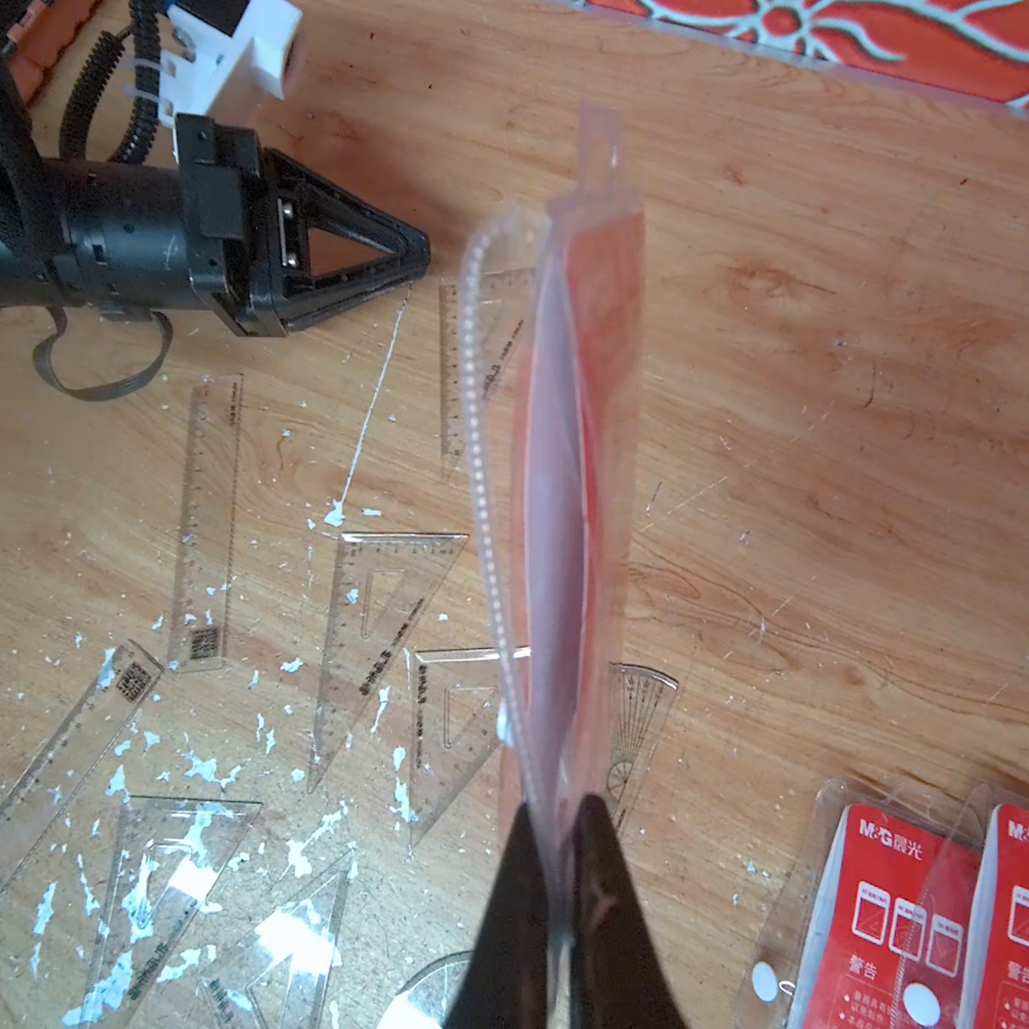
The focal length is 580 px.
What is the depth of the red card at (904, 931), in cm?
24.0
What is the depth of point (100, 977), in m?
0.273
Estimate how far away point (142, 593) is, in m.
0.320
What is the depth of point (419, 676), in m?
0.298
